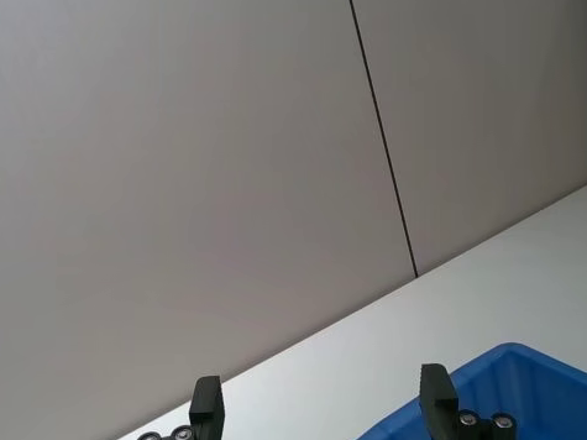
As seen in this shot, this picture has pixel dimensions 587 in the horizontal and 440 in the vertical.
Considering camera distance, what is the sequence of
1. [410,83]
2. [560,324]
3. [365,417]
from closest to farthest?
[365,417] → [560,324] → [410,83]

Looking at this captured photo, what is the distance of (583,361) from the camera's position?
1.390 feet

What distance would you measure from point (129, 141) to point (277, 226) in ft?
0.602

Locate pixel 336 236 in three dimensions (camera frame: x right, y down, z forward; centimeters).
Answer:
(5.2, 2.0, 59.3)

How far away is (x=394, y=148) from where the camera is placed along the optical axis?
61.2 cm

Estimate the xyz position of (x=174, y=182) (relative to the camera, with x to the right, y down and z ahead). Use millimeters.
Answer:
(-121, -38, 497)

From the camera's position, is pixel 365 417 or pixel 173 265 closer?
pixel 365 417

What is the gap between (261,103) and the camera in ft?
1.729

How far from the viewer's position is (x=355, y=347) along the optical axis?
534mm

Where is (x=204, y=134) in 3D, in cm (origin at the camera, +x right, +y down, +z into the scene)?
(-9.2, -8.9, 50.4)

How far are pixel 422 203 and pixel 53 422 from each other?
19.33 inches

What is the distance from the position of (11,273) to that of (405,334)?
1.304ft

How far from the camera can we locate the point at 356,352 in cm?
52.7

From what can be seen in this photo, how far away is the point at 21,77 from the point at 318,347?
40.1 centimetres

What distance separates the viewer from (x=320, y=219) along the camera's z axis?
57.8 cm

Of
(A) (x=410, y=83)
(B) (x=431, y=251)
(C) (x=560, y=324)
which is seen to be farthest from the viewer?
(B) (x=431, y=251)

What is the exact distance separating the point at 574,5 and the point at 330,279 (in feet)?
1.732

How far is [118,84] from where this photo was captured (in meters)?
0.462

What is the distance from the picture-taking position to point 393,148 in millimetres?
611

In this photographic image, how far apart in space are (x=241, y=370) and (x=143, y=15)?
388mm

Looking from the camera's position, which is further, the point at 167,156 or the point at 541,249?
the point at 541,249

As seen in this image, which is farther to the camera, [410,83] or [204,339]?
[410,83]

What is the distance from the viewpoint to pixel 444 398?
164mm
